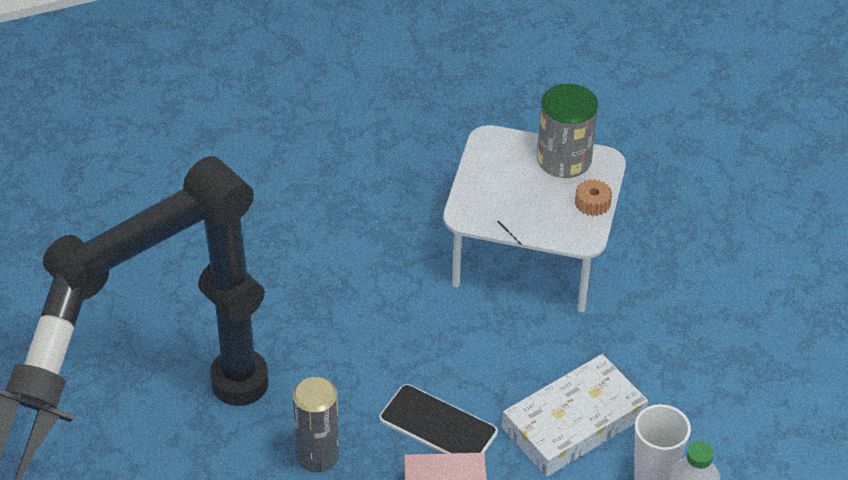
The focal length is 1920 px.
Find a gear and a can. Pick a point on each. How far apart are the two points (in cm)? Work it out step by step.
Gear: pixel (593, 197), depth ~ 249.2 cm
Can: pixel (316, 424), depth ~ 230.3 cm
Gap in the image plane ~ 44.5 cm
Depth gap = 249.2 - 230.3 = 18.9 cm
Straight-line distance = sqrt(gap in the image plane**2 + depth gap**2) = sqrt(44.5**2 + 18.9**2) = 48.3 cm
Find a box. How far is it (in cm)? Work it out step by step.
Pixel: (573, 414)
Edges: (520, 446), (628, 381)
Size in pixels = sqrt((628 - 520)**2 + (446 - 381)**2) = 126 px
True size ~ 16.5 cm
Distance from the camera = focal length * true size / size in pixels = 1920 * 16.5 / 126 = 251.4 cm
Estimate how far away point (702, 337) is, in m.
2.535
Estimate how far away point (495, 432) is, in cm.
241.8
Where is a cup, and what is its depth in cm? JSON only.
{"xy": [659, 441], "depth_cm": 235.9}
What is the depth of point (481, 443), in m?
2.406
